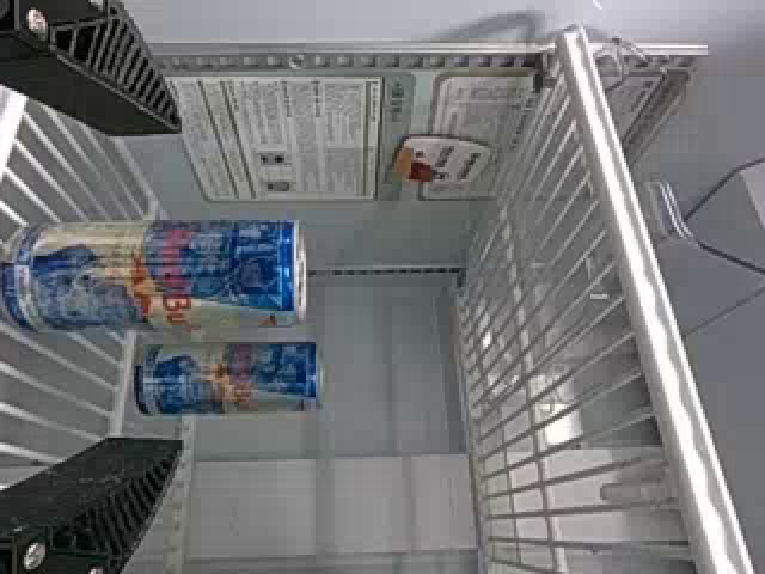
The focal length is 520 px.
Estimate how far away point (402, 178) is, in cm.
41.7
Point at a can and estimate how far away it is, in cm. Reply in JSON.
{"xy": [161, 276], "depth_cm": 23.0}
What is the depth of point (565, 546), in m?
0.299
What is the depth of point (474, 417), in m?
0.506
